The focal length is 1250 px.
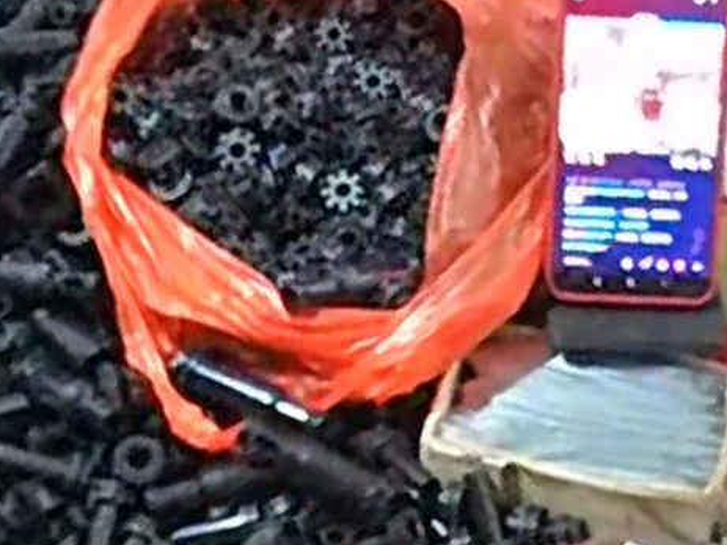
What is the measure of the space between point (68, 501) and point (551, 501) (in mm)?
194

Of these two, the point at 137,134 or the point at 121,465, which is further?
the point at 137,134

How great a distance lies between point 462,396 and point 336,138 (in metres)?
0.132

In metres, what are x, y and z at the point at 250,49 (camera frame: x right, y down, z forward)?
(-0.054, -0.110, 0.632)

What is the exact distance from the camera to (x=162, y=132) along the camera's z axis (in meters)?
0.583

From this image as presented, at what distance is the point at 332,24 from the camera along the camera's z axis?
0.667m

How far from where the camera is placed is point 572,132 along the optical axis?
21.59 inches

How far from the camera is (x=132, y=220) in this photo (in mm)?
557

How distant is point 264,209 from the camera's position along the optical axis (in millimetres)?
575

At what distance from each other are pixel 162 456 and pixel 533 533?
0.153 meters

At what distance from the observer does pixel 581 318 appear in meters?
0.557

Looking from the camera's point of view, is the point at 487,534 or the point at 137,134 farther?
the point at 137,134

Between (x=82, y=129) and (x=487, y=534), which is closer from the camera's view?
(x=487, y=534)

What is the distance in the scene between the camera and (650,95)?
54.0 cm

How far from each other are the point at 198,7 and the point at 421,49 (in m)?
0.113

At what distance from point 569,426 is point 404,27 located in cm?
23.5

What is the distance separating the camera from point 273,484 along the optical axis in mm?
529

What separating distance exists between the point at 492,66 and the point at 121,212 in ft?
0.564

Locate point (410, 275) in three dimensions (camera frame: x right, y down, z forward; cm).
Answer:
(2.1, 0.1, 53.8)

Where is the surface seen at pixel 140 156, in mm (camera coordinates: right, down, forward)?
(-96, -52, 580)

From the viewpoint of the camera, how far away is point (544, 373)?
552 millimetres
